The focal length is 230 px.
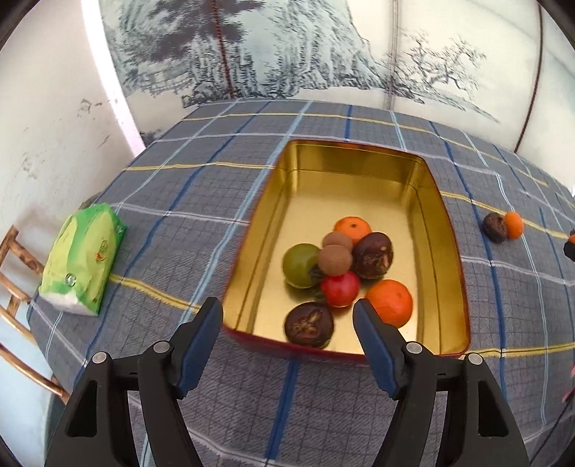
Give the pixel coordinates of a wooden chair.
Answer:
(26,257)

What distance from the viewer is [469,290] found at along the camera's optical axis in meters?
0.17

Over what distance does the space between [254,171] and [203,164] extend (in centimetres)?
9.7

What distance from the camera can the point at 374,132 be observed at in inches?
15.20

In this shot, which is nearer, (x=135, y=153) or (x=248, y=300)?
(x=248, y=300)

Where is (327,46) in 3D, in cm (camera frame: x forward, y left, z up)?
(47.1, -11.0, 51.6)

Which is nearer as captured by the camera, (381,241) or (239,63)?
(381,241)

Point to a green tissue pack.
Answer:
[83, 258]

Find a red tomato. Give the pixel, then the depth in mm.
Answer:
(339, 288), 167 mm

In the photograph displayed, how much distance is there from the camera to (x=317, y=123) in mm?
414

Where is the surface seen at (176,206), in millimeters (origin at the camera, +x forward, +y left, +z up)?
(281, 149, 37)

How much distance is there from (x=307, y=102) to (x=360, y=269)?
49.1cm

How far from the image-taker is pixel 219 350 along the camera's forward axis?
0.16m

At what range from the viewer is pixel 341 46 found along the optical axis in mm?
463

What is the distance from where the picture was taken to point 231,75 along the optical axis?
1.903 feet

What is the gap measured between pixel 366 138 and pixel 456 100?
1.424 ft

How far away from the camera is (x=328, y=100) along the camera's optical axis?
0.60 m

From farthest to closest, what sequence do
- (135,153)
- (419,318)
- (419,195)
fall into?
(135,153) → (419,195) → (419,318)

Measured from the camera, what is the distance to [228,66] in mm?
555

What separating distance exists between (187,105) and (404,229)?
802mm

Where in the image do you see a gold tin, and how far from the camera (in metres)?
(417, 174), 0.255 metres
